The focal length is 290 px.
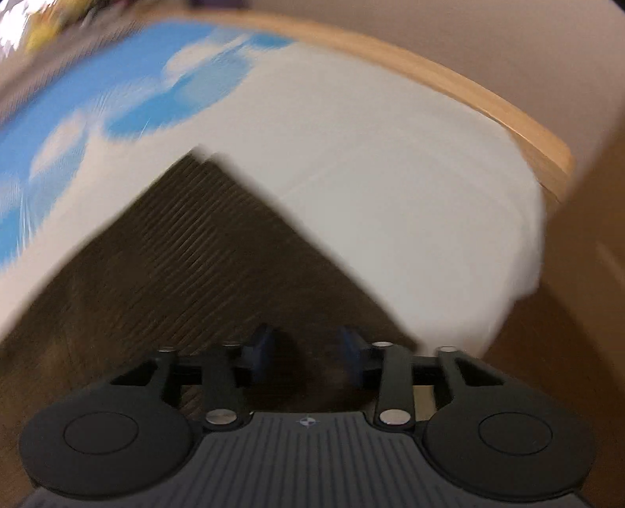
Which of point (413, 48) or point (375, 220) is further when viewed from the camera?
point (413, 48)

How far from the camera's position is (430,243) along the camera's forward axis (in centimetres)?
19.8

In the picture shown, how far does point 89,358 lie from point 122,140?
27.8 cm

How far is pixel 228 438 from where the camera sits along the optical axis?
1.94 inches

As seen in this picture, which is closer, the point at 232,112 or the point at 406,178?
the point at 406,178

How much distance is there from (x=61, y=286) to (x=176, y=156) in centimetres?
17.1

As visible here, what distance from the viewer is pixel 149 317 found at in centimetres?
15.4

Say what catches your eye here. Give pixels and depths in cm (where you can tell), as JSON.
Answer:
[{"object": "pants", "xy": [186, 242], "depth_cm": 19.1}, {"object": "brown floor", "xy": [580, 274]}]

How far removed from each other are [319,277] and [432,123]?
0.208 m

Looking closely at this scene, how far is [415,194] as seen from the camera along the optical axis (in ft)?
0.727

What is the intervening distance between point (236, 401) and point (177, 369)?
3.1 centimetres

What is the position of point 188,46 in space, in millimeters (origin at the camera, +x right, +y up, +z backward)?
(-253, 431, -459)

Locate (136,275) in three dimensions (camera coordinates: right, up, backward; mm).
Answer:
(-120, -14, -176)

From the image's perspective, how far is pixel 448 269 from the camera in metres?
0.188

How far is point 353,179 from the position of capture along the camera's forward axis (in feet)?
0.764

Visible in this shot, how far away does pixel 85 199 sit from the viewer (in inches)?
9.77

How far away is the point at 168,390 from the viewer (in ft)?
0.225

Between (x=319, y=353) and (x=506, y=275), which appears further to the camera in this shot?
(x=506, y=275)
